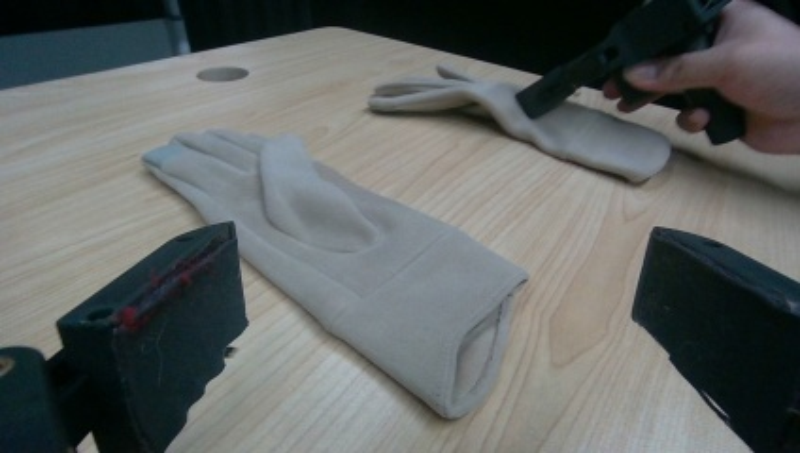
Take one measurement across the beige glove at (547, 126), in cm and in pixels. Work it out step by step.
Real span ≈ 22.5 cm
Edge pixels: (390, 83), (667, 159)
Span in pixels = √((667 − 390)² + (159 − 83)²) = 287 px
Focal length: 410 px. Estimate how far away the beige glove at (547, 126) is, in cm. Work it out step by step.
Distance = focal length × real span / span in pixels = 410 × 22.5 / 287 = 32.1 cm
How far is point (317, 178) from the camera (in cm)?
24.5
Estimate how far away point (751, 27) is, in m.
0.252
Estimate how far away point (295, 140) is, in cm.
25.9
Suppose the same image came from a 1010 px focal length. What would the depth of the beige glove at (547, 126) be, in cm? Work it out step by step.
Distance = focal length × real span / span in pixels = 1010 × 22.5 / 287 = 79.2 cm
